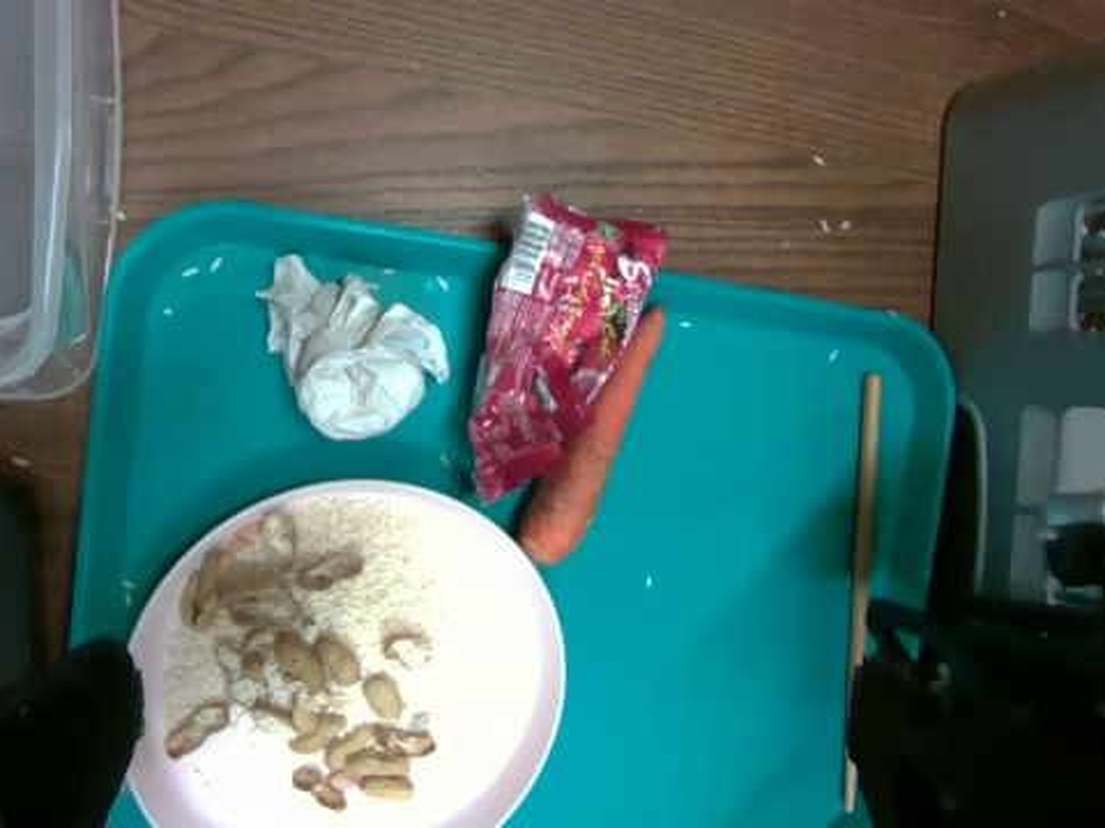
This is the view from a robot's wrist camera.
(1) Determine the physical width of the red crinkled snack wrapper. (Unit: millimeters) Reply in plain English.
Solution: A grasp on the red crinkled snack wrapper requires a jaw opening of about 57 millimetres.
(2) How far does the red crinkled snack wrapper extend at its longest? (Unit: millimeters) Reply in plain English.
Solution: The longest measurement of the red crinkled snack wrapper is around 127 millimetres.
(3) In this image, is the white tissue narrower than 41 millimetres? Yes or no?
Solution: No.
